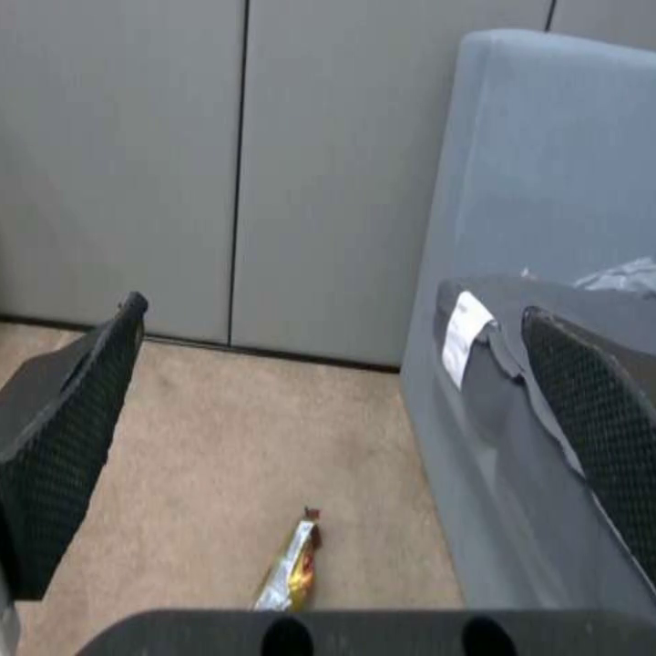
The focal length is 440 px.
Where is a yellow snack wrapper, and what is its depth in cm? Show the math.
Position in the image: (283, 590)
Endpoints: (278, 556), (314, 574)
Apparent size = sqrt((314 - 278)^2 + (574 - 556)^2) = 40 px
Actual size ≈ 5.2 cm
Distance from the camera = focal length * actual size / apparent size = 440 * 5.2 / 40 = 57.2 cm
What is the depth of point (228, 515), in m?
0.68
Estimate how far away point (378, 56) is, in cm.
83.0
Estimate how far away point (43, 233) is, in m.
0.93
